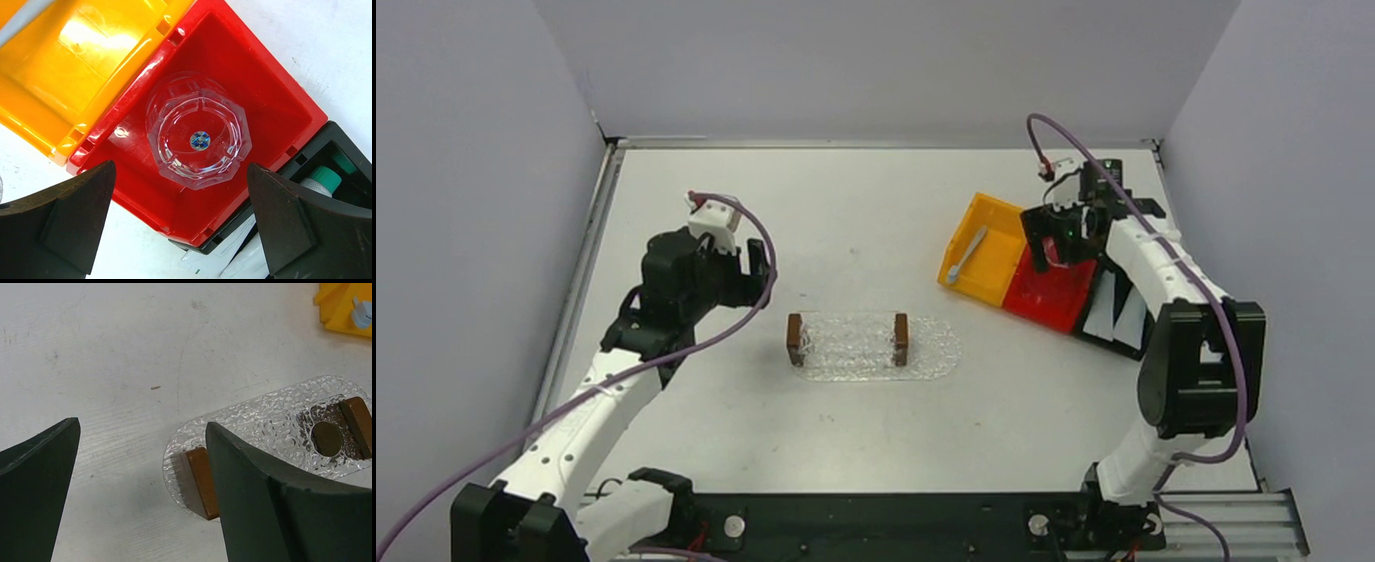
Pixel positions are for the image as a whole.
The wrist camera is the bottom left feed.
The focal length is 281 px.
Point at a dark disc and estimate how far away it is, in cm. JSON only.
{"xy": [327, 438], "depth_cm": 30.4}
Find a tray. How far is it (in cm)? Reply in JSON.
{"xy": [259, 427], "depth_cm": 34.1}
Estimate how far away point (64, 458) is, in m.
0.13
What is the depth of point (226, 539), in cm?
10.8
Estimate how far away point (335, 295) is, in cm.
35.2
